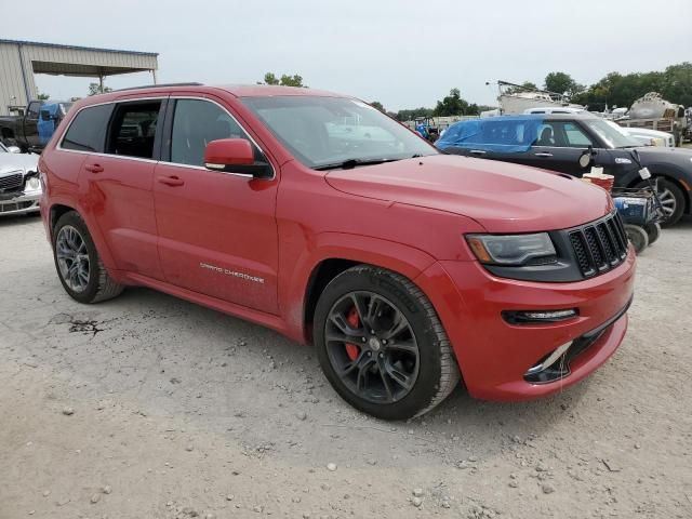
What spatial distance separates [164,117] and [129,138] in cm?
50

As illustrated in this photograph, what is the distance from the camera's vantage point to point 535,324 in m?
2.52

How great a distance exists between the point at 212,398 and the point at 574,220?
2.22m

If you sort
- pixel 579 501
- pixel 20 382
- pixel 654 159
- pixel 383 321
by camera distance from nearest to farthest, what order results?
pixel 579 501, pixel 383 321, pixel 20 382, pixel 654 159

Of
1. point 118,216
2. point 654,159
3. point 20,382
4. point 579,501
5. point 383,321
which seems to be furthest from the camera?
point 654,159

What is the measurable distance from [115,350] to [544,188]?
3038 millimetres

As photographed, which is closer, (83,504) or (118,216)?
(83,504)

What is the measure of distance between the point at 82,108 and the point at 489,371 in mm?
4115

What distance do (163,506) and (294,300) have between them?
4.04ft

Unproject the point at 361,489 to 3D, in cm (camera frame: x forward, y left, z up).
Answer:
(250, -7, -102)

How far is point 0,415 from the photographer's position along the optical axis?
314 centimetres

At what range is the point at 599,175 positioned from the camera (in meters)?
6.45

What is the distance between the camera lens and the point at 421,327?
8.75ft

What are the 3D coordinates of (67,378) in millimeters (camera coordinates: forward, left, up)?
(3561, 1768, -759)

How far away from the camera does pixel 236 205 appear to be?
3.36 meters

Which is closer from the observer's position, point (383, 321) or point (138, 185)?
point (383, 321)

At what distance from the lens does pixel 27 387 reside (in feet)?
11.4

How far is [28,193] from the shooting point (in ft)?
29.5

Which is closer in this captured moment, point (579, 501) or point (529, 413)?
point (579, 501)

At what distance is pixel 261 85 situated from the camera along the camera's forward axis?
396 centimetres

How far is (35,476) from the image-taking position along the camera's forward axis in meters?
2.62

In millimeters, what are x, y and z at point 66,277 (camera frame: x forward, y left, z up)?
(4992, 2488, -159)

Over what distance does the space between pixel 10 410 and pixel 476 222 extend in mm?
2788
